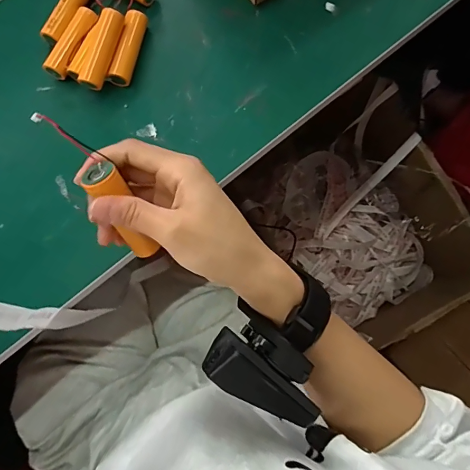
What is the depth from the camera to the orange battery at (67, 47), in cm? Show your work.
Opposite edges: (88, 7), (53, 74)
Physical span parallel to the image plane: about 7.3 cm
Apparent span = sqrt((88 - 53)^2 + (74 - 7)^2) = 76 px
Focal length: about 390 px
Depth = focal length * physical span / apparent span = 390 * 7.3 / 76 = 37.5 cm
